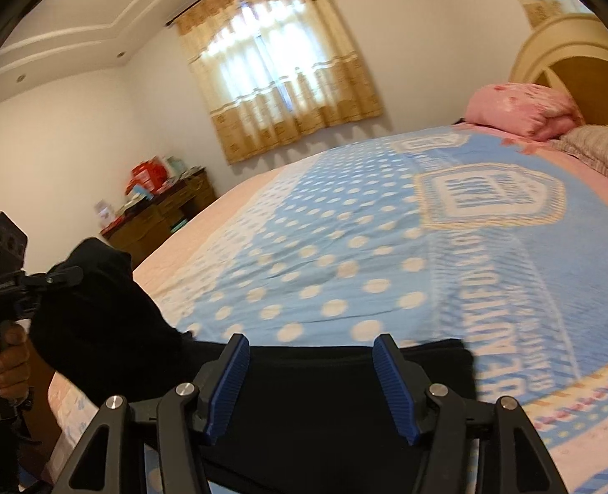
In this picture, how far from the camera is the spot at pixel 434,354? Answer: Roughly 16.9 cm.
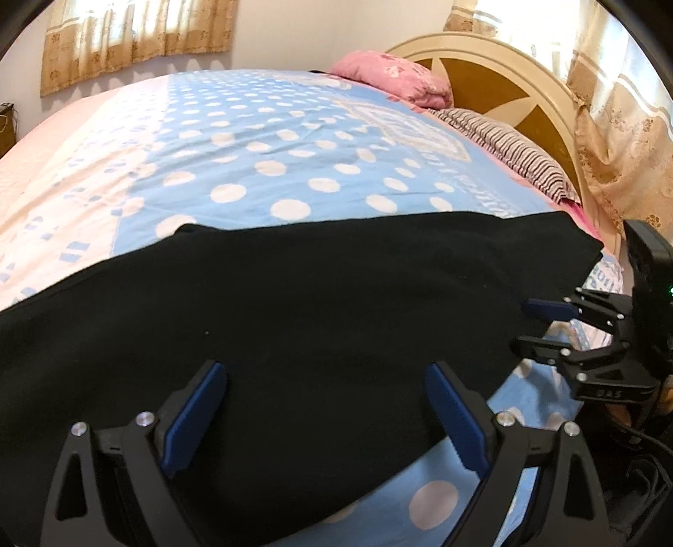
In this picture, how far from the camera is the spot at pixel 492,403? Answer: Roughly 14.2 cm.
